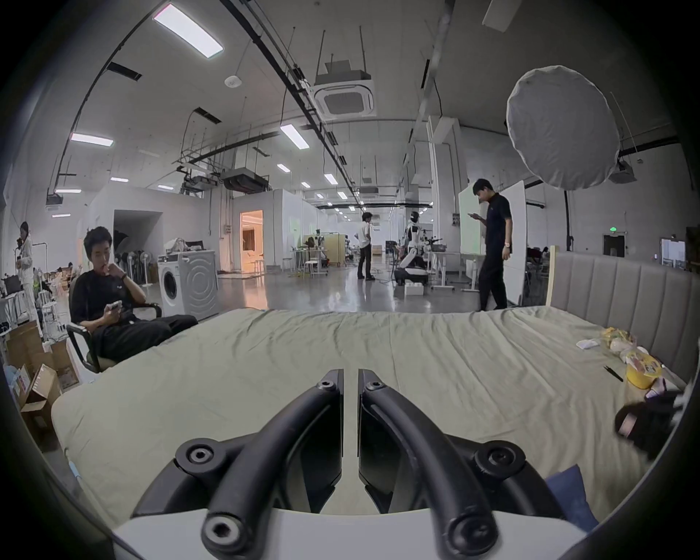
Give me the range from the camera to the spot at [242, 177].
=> 5.680 m.
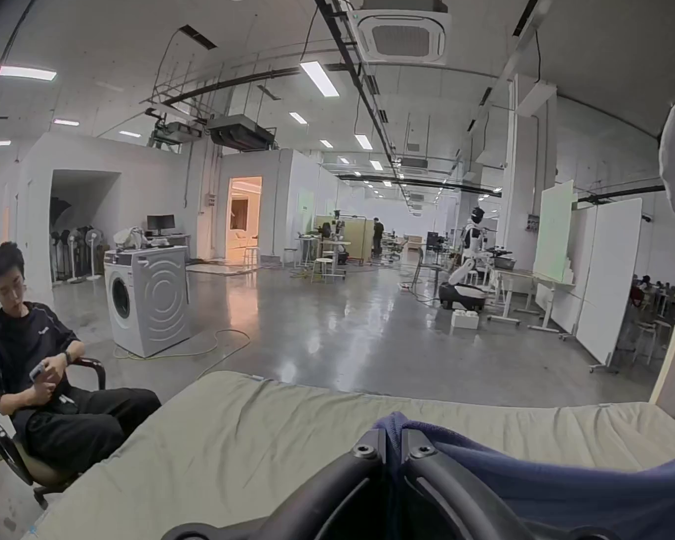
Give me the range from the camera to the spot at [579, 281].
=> 2.670 m.
